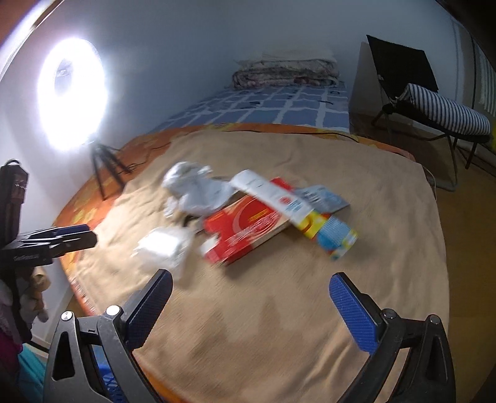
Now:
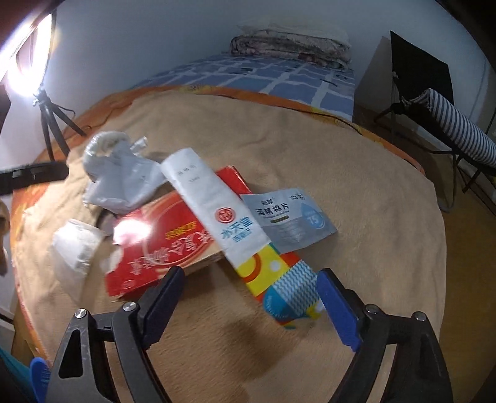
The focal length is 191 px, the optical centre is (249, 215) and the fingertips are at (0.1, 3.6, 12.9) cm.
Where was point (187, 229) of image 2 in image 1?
[263, 213]
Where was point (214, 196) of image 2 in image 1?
[276, 192]
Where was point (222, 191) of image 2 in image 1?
[279, 189]
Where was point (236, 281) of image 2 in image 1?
[295, 239]
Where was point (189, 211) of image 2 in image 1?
[261, 204]
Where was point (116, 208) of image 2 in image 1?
[203, 212]
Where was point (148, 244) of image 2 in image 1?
[238, 226]
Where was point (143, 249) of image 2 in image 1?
[235, 230]
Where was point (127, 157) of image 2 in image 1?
[202, 179]
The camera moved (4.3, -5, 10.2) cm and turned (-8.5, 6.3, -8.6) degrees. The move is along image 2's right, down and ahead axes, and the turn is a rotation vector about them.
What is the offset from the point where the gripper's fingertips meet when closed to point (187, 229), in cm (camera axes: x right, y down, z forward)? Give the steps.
Same point in image 1: (263, 213)
Lens distortion: small
Without the rotation = (263, 213) rotated by (8.5, -6.3, 8.6) degrees = (244, 185)
Shift in x = 244 − 187 = 57 px
Pixels from centre = 244 − 249 = -5 px
Depth = (focal length × move right − pixels from centre × move ahead) ÷ shift = (191 × 4.3 − (-5) × 10.2) ÷ 57 = (821.3 − (-51)) ÷ 57 = 872.3 ÷ 57 = 15.3 cm
Right of the camera = (x − centre x) × depth ÷ focal length = (187 − 249) × 15.3 ÷ 191 = -5.0 cm
Down from the camera = (y − centre y) × depth ÷ focal length = (229 − 215) × 15.3 ÷ 191 = 1.1 cm
Offset = (right, down, depth) − fingertips = (-5.0, 1.1, 15.3) − (0.1, 3.6, 12.9) = (-5.1, -2.5, 2.4) cm
Between the fingers? no
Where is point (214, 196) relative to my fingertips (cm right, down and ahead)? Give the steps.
Same point in image 1: (276, 192)
Lens distortion: small
Without the rotation = (276, 192) rotated by (8.5, -6.3, 8.6) degrees = (261, 166)
Shift in x = 261 − 214 = 47 px
Pixels from centre = 261 − 249 = 12 px
Depth = (focal length × move right − pixels from centre × move ahead) ÷ shift = (191 × 4.3 − 12 × 10.2) ÷ 47 = (821.3 − 122.4) ÷ 47 = 698.9 ÷ 47 = 14.9 cm
Right of the camera = (x − centre x) × depth ÷ focal length = (214 − 249) × 14.9 ÷ 191 = -2.7 cm
Down from the camera = (y − centre y) × depth ÷ focal length = (196 − 215) × 14.9 ÷ 191 = -1.5 cm
Offset = (right, down, depth) − fingertips = (-2.7, -1.5, 14.9) − (0.1, 3.6, 12.9) = (-2.8, -5.1, 2.0) cm
Between the fingers? no
